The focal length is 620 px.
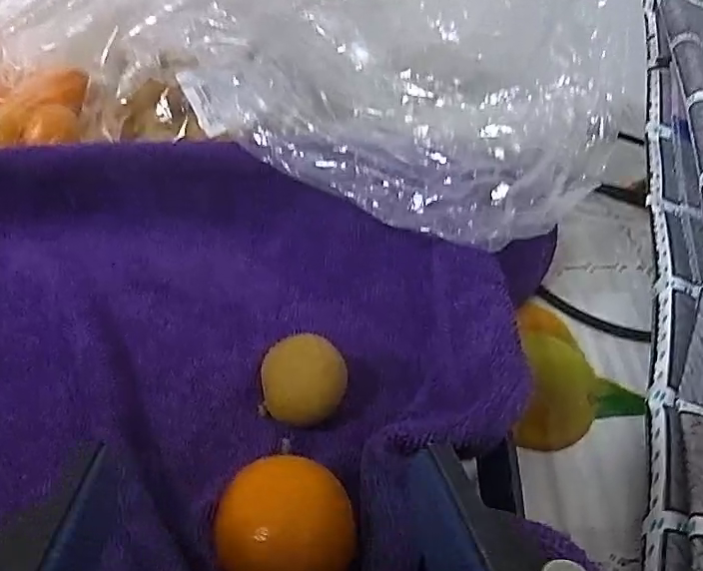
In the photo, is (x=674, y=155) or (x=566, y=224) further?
(x=566, y=224)

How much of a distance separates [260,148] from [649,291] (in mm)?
161

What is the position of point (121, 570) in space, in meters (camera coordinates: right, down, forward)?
(-0.055, 0.071, 0.132)

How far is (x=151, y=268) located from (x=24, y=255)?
5.7 cm

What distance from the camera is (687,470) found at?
0.142 meters

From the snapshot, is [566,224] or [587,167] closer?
[587,167]

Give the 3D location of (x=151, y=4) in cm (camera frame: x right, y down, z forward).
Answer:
(-9.9, -14.6, 28.0)

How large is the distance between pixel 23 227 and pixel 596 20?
9.45 inches

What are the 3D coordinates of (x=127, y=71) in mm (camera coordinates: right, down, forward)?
(-107, -106, 274)

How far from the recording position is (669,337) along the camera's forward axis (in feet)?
0.577

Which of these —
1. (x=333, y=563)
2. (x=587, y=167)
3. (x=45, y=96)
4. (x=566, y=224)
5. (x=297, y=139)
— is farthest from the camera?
(x=45, y=96)

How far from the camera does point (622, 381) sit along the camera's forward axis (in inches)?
7.66

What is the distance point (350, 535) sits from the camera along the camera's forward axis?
0.410 ft

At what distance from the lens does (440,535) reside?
3.79 inches

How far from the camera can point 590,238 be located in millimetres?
247

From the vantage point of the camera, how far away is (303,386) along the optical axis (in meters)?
0.161

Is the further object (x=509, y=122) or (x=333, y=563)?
(x=509, y=122)

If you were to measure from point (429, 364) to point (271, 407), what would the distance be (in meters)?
0.045

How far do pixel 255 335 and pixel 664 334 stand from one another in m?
0.132

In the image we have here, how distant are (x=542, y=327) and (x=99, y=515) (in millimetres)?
165

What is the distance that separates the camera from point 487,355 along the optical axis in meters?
0.150

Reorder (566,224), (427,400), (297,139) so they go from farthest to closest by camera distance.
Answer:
1. (566,224)
2. (297,139)
3. (427,400)

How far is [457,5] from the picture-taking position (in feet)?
0.714
